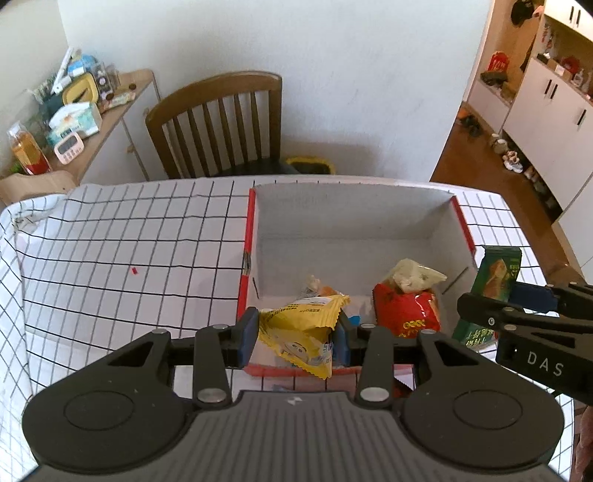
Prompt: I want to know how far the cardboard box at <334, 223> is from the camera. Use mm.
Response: 390 mm.

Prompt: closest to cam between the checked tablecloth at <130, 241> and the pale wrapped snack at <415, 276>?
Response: The pale wrapped snack.

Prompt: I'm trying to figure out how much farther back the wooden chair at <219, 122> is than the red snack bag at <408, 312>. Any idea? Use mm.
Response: 563 mm.

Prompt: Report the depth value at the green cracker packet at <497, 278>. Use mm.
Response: 150 mm.

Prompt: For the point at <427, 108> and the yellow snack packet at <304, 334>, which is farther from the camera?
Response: The point at <427, 108>.

